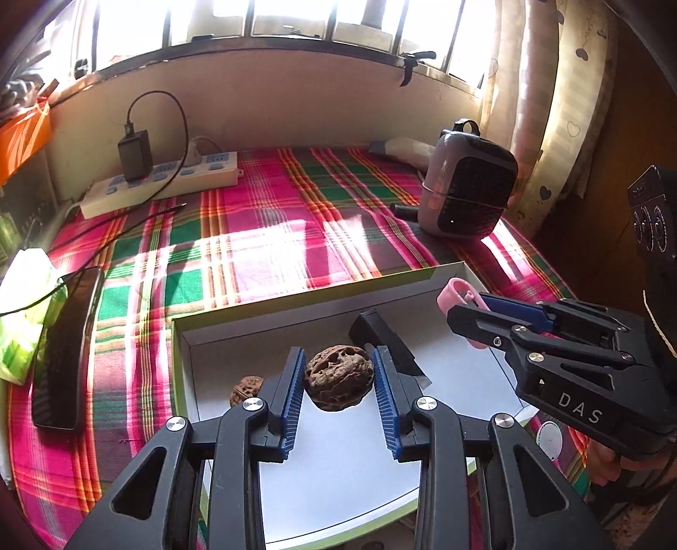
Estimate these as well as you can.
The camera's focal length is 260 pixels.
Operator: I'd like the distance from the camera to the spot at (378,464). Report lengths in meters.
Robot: 0.135
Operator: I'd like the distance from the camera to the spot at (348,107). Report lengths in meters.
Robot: 0.409
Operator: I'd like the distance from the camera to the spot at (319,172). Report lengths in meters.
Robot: 0.374
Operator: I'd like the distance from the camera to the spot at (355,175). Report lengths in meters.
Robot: 0.388
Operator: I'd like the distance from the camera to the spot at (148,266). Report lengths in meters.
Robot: 0.204
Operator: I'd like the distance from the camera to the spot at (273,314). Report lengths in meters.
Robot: 0.175
